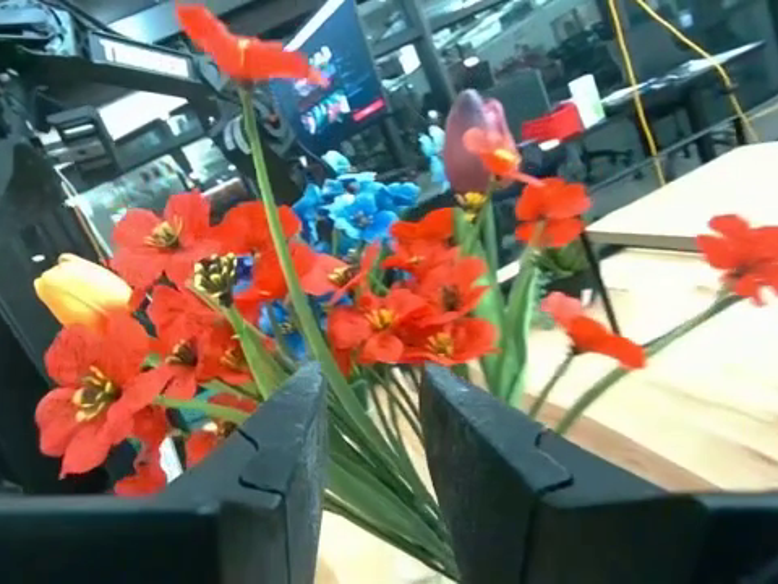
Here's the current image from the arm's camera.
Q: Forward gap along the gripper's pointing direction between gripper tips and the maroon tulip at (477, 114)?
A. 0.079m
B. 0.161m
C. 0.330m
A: B. 0.161m
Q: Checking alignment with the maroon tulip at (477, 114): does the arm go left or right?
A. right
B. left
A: A. right
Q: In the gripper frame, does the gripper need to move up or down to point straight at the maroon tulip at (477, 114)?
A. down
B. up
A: B. up
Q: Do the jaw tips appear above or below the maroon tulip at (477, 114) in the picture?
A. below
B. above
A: A. below
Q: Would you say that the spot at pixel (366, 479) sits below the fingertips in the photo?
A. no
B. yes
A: B. yes
